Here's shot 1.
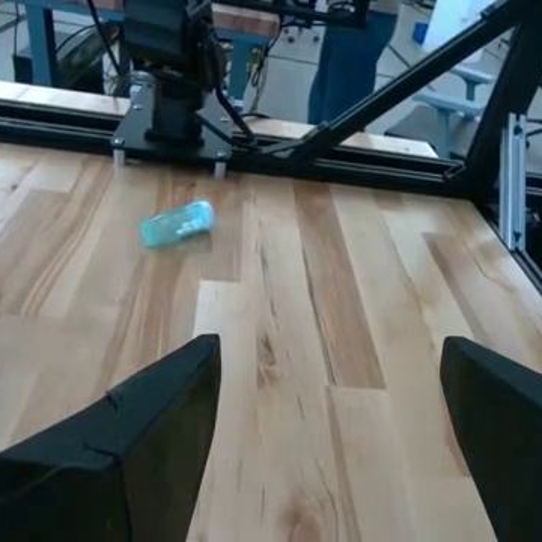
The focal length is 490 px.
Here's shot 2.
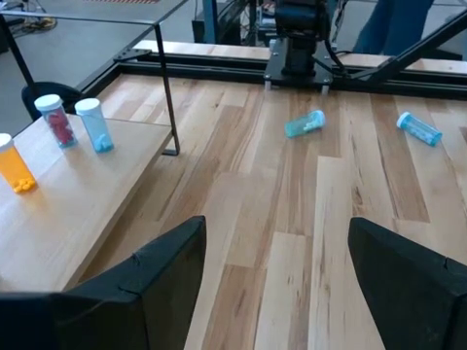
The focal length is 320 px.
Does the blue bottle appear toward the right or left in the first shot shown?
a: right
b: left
b
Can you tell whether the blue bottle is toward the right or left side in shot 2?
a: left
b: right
b
